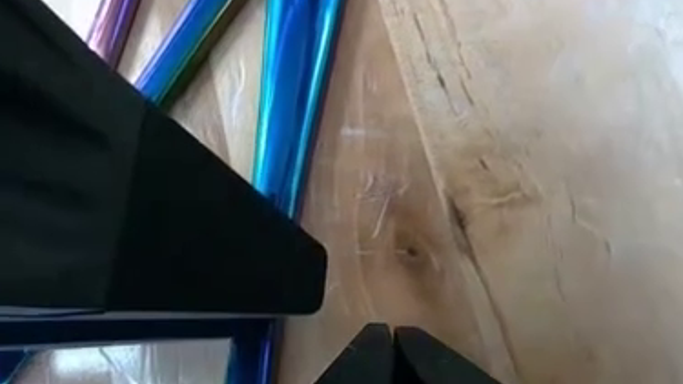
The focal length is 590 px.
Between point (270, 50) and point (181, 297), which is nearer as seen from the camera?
point (181, 297)

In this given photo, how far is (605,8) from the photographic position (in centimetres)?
8.9

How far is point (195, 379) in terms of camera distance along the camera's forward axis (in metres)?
0.108

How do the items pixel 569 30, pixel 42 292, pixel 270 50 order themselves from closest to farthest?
pixel 42 292 → pixel 569 30 → pixel 270 50

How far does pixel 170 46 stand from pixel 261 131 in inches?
1.29

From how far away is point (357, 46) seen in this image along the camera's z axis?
0.107m

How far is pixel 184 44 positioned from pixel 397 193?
5.9 cm

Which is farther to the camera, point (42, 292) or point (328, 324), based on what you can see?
point (328, 324)

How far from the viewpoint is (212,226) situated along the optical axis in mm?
86

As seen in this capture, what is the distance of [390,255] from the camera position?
94mm

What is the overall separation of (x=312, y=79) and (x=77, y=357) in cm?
7.6

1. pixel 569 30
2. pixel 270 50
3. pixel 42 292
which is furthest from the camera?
pixel 270 50

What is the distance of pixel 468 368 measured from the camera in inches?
3.14

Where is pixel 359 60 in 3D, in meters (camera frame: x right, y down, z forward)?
(0.003, -0.023, 0.106)

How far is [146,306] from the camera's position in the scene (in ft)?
0.259

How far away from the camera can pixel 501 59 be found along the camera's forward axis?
9.3 cm

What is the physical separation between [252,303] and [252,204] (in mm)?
15

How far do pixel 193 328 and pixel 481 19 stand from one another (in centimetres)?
7.0

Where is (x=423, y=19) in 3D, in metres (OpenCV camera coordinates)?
(0.014, -0.029, 0.101)

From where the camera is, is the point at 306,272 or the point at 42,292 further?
the point at 306,272

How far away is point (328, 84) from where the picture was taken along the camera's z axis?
0.109m

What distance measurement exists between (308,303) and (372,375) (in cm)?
2.0

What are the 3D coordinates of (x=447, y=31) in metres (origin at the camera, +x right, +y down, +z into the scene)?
(0.017, -0.026, 0.099)
